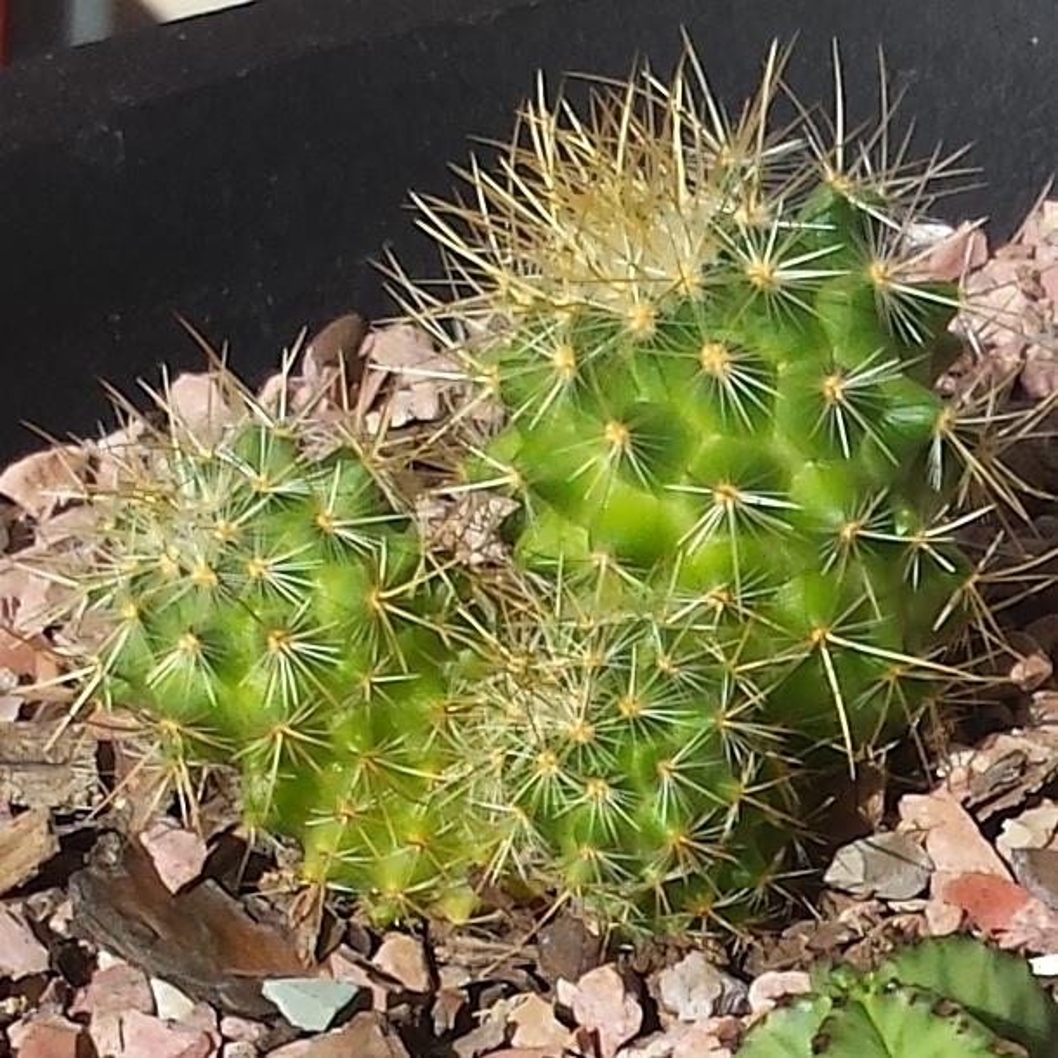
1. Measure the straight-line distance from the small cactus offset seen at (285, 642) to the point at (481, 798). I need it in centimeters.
2.5 centimeters
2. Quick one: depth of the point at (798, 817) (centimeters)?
29.6 centimeters
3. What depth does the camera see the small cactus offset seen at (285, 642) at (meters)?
0.272 meters
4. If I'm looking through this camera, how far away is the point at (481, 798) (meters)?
0.281 meters
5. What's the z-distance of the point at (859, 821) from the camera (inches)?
12.1 inches
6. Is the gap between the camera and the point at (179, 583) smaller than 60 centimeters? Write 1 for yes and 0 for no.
1
